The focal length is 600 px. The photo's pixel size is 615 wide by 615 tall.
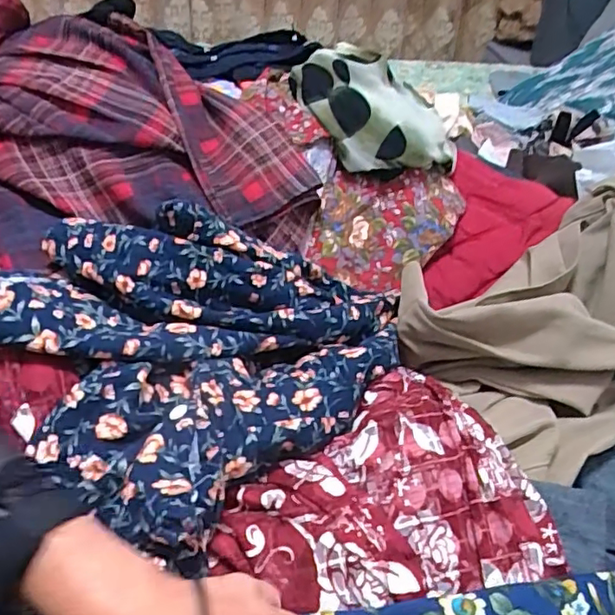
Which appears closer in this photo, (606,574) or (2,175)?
(606,574)

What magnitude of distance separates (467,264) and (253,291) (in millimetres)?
284

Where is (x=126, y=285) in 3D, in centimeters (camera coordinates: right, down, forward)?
(-14.9, -1.8, 49.5)

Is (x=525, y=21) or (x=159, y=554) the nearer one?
(x=159, y=554)

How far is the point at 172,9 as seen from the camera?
6.084ft

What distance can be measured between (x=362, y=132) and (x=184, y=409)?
0.360 metres

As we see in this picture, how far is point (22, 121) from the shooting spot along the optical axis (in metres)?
0.565

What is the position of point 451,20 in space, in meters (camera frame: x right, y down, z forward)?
(0.491, -0.978, 2.036)

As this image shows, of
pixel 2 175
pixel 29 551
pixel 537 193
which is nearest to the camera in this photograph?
pixel 29 551

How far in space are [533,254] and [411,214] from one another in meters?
0.132

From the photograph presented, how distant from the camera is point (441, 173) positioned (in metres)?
0.691

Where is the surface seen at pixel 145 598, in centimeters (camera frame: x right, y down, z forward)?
(-7.8, 14.1, 28.9)

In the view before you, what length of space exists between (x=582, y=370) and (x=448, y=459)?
0.157 metres

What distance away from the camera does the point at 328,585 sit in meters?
0.386

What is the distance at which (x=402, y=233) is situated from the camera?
0.642m

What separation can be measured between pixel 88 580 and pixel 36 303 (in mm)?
220

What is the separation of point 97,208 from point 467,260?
0.400 metres

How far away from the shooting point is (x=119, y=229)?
523 millimetres

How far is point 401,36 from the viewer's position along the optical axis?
2.070 m

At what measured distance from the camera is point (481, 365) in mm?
527

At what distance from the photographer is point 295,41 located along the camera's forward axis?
0.799 metres

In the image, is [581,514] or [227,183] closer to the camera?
[581,514]

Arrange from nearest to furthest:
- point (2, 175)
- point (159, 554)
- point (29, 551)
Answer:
point (29, 551)
point (159, 554)
point (2, 175)
